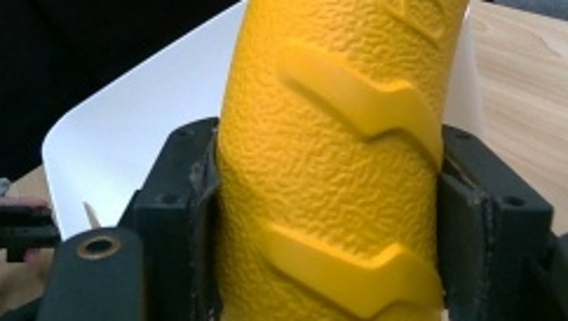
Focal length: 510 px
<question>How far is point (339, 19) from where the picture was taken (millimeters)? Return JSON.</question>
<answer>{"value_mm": 78}</answer>
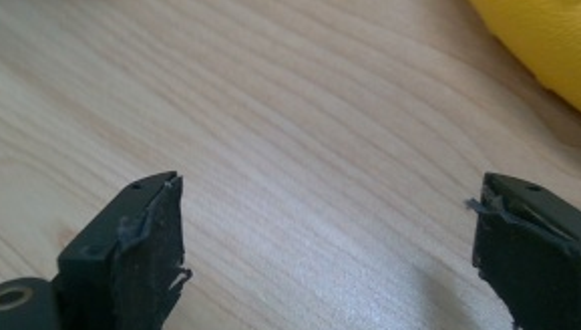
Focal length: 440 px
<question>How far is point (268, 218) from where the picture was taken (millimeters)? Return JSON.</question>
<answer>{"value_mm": 131}</answer>
